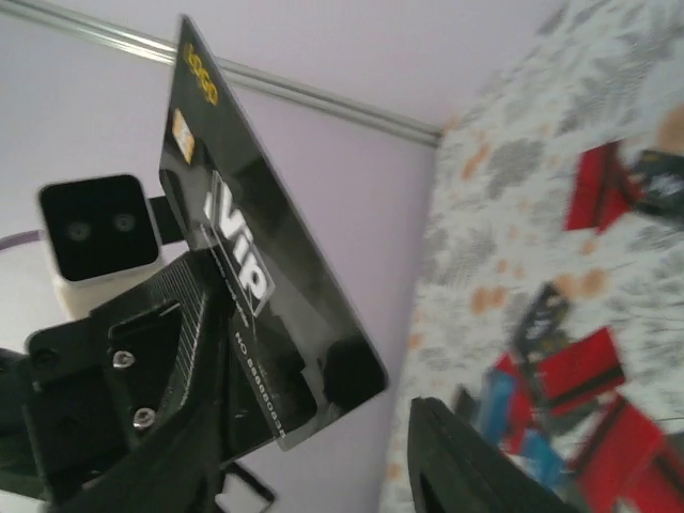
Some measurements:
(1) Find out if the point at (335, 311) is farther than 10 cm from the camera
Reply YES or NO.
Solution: NO
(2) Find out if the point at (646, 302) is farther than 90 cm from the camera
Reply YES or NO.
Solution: NO
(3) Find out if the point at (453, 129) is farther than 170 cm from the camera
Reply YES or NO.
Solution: NO
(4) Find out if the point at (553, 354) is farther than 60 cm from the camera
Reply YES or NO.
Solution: NO
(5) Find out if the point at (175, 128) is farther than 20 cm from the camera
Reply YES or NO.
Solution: NO
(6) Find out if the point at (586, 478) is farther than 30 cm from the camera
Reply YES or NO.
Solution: YES
